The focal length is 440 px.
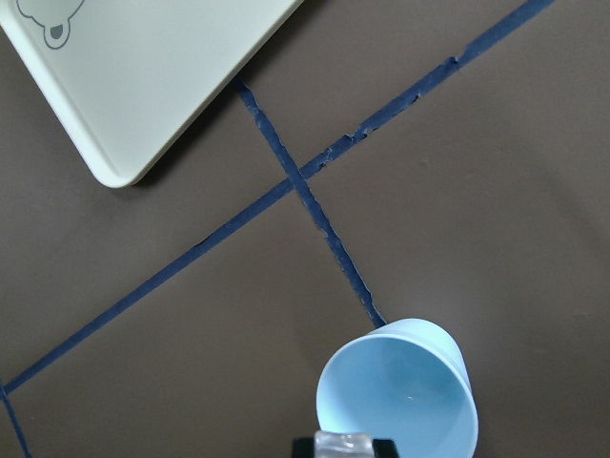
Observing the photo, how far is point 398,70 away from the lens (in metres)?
0.285

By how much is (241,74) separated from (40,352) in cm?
33.1

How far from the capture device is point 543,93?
0.831ft

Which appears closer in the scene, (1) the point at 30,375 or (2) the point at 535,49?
(2) the point at 535,49

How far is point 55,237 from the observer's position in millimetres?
413

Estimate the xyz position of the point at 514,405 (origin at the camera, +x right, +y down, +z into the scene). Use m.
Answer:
(0.126, 0.108, 0.265)

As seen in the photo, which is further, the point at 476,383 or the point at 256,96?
the point at 256,96

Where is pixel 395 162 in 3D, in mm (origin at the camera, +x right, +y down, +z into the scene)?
(58, -42, 288)

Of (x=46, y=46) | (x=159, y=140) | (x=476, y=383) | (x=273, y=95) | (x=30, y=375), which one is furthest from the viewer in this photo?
(x=30, y=375)

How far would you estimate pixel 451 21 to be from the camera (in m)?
0.271

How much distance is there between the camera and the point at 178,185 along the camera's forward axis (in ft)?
1.166

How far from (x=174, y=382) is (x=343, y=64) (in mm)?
281

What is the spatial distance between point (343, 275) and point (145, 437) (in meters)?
0.233

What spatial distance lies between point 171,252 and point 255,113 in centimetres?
13.3

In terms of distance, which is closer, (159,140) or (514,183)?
(514,183)

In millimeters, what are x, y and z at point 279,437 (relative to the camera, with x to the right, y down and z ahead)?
(-20, 156, 328)

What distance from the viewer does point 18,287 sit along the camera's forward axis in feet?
1.433

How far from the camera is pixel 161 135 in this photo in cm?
35.7

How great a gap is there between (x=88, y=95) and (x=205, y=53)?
127 mm

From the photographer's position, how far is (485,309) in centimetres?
27.0

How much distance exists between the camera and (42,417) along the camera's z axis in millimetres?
430

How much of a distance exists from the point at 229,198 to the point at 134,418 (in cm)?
21.3

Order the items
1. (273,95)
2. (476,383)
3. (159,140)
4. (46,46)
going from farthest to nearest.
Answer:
(46,46), (159,140), (273,95), (476,383)
